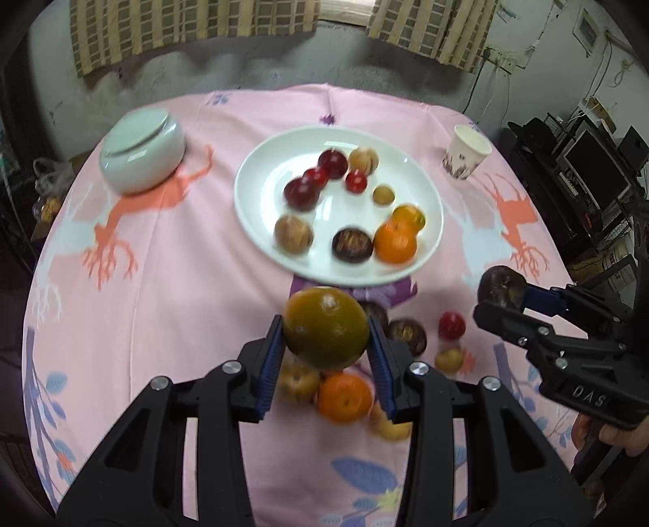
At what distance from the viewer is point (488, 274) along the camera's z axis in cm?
13.9

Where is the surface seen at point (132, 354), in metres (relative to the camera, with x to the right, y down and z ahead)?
(-0.191, 0.096, 0.179)

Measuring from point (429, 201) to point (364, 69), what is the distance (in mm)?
805

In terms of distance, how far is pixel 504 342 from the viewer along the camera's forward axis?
244mm

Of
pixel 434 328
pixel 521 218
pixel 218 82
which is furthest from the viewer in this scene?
pixel 218 82

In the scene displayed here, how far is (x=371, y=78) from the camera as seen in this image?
0.799 m

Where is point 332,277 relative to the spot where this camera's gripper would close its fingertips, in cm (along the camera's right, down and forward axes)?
(0.7, -1.8, 9.0)

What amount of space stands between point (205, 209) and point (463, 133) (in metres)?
0.409

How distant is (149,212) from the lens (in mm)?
260

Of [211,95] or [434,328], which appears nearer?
[434,328]

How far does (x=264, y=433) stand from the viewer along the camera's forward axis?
0.572 feet

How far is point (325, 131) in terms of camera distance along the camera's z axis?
342 mm

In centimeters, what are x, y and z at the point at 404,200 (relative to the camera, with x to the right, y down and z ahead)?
(11.0, -7.8, 32.4)

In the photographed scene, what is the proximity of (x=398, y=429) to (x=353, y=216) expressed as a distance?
0.776 feet

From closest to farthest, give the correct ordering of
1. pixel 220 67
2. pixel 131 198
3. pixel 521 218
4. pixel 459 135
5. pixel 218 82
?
1. pixel 131 198
2. pixel 459 135
3. pixel 521 218
4. pixel 220 67
5. pixel 218 82

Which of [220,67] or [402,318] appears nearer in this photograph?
[402,318]

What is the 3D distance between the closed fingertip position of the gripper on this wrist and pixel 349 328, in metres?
0.033

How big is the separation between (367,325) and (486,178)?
0.454 meters

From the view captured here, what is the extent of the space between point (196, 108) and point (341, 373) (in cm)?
49.9

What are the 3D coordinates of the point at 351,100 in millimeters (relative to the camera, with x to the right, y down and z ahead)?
(57, -327, 441)

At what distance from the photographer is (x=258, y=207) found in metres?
0.274

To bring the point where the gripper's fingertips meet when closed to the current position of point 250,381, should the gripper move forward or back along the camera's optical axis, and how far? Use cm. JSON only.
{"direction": "back", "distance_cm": 5.8}

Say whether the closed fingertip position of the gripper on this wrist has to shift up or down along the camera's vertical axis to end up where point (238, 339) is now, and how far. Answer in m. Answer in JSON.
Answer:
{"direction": "down", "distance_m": 0.040}

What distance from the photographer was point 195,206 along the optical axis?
0.879ft

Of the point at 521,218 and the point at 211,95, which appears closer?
the point at 521,218

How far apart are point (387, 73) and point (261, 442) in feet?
3.721

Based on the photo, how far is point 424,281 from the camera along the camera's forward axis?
0.891 ft
